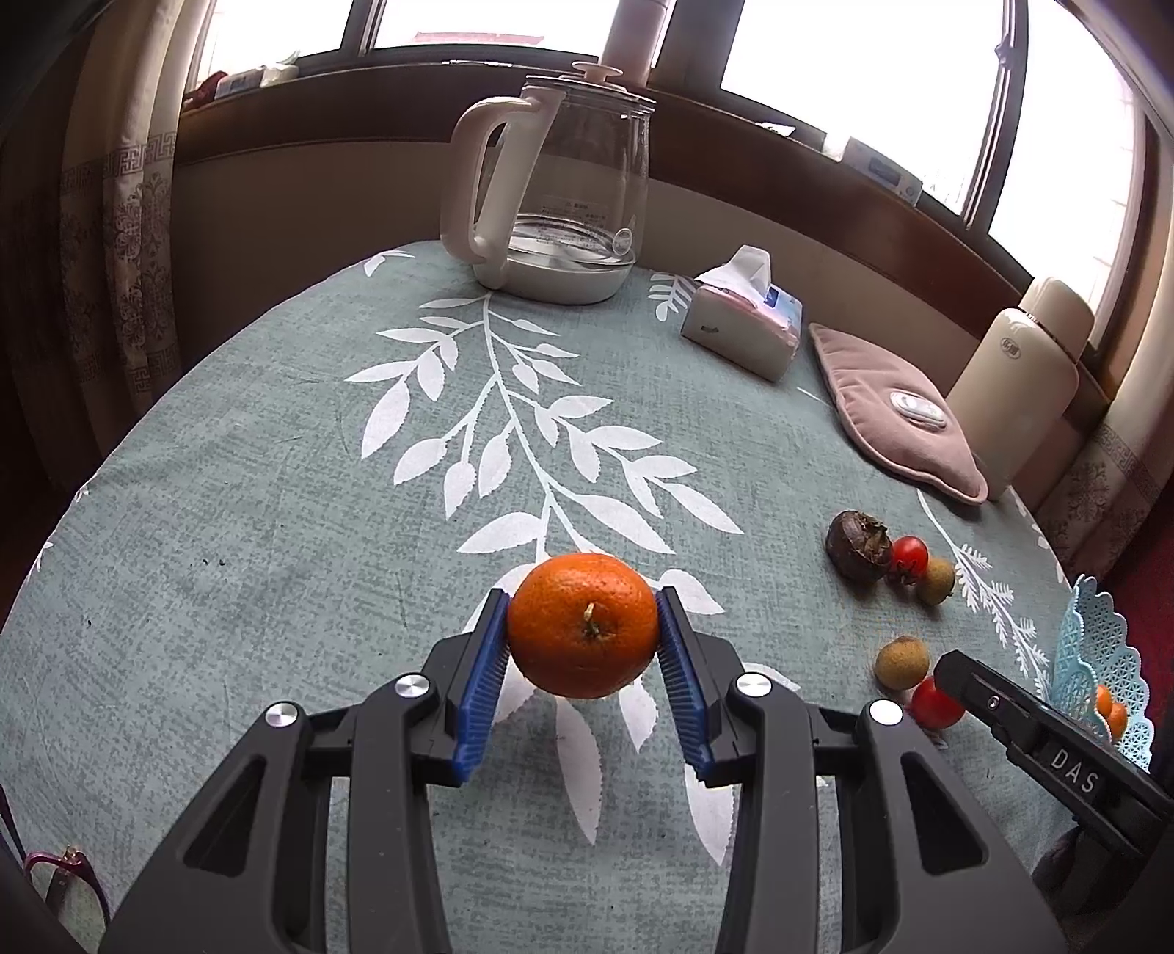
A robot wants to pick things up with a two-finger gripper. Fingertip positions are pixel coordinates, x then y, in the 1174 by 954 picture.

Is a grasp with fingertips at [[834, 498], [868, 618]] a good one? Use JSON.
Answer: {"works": true}

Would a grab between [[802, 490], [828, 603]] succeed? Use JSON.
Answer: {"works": false, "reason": "misses"}

